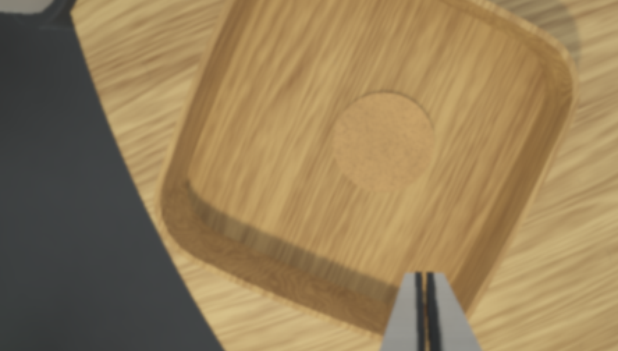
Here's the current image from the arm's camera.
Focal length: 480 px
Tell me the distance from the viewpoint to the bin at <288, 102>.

409mm.

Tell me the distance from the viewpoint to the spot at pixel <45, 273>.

1504mm.

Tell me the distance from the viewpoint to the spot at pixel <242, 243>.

447mm.

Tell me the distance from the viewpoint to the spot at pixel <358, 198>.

423mm.

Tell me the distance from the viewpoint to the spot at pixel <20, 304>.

1561mm.

